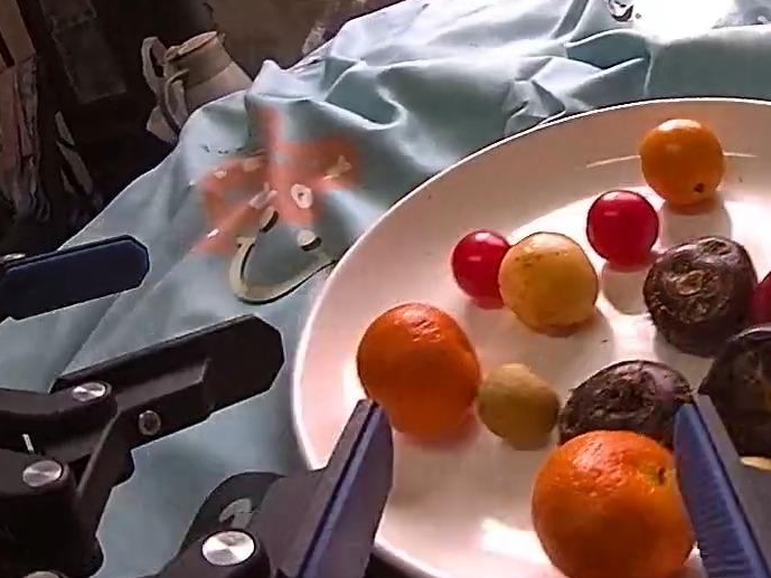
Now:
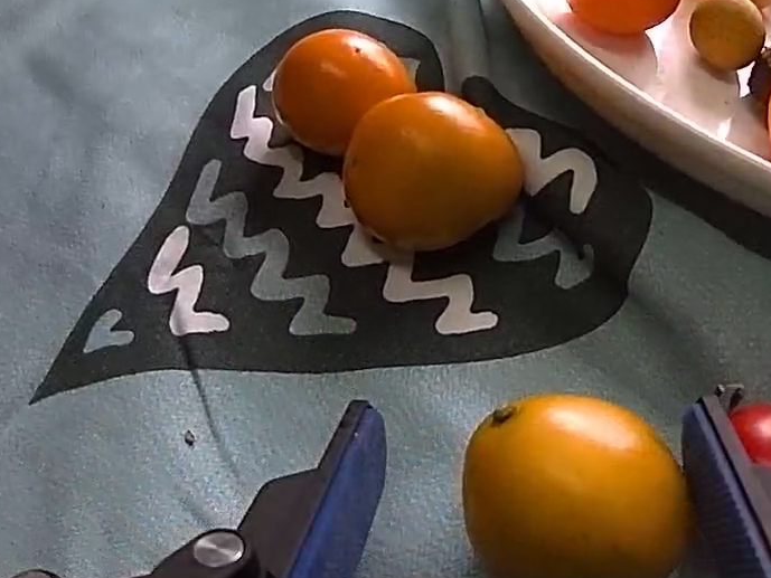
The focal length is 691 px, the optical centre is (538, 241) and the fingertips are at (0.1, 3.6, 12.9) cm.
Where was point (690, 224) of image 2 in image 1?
out of view
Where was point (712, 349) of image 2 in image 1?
out of view
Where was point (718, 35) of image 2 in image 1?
[505, 419]
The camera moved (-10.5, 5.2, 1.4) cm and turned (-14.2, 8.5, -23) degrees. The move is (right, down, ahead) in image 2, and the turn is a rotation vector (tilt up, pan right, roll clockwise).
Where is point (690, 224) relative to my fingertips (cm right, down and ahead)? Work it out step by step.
In image 1: out of view, so can't triangulate
Depth ≈ 16.4 cm
Right of the camera = (x − centre x) × depth / focal length = (690 − 538) × 16.4 / 691 = 3.6 cm
Down from the camera = (y − centre y) × depth / focal length = (224 − 241) × 16.4 / 691 = -0.4 cm
From the fingertips = (right, down, depth) − fingertips = (3.6, -0.4, 16.4) − (0.1, 3.6, 12.9) = (3.5, -4.0, 3.5) cm
Is that point where the fingertips would close? no
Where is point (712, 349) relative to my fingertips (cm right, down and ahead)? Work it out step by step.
In image 1: out of view, so can't triangulate
Depth ≈ 14.6 cm
Right of the camera ≈ 3.8 cm
Down from the camera ≈ 2.4 cm
From the fingertips = (right, down, depth) − fingertips = (3.8, 2.4, 14.6) − (0.1, 3.6, 12.9) = (3.7, -1.2, 1.7) cm
Is that point where the fingertips would close? no
